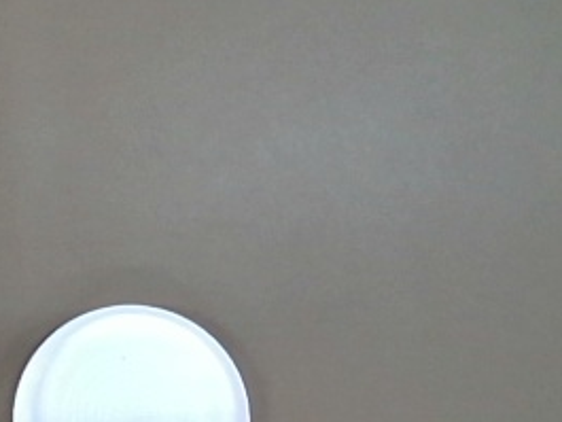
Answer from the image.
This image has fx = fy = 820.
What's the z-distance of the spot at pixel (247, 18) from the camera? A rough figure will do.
25 in.
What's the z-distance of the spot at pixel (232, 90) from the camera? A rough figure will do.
25 in.
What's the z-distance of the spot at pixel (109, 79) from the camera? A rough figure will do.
25 in.
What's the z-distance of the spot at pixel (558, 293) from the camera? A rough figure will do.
27 in.
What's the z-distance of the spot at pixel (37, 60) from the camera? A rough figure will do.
25 in.
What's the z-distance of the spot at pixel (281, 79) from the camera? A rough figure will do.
26 in.
